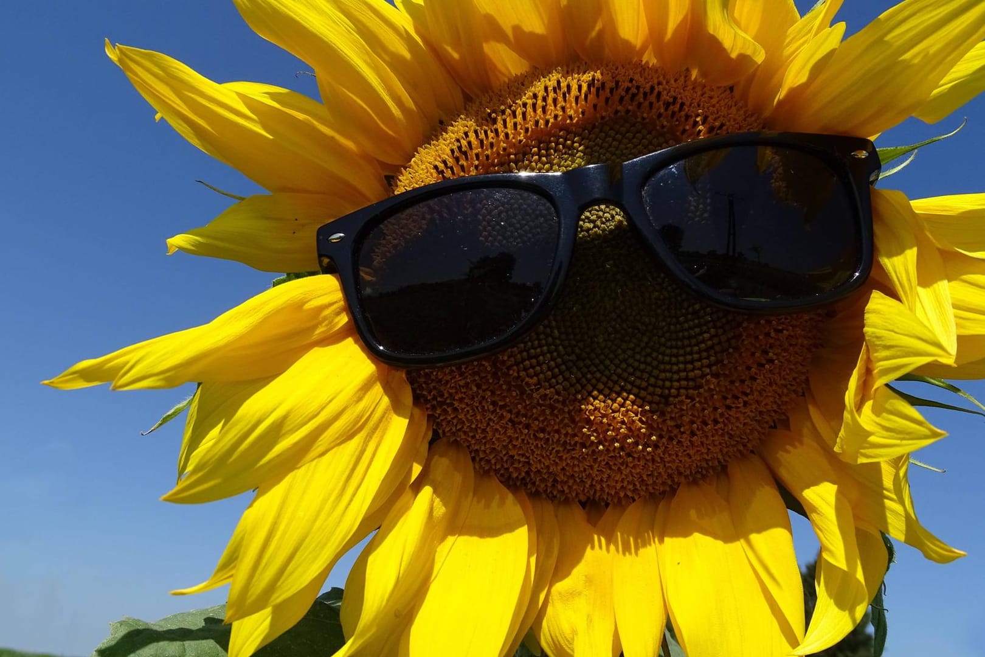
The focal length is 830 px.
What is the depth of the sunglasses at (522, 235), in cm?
21.2
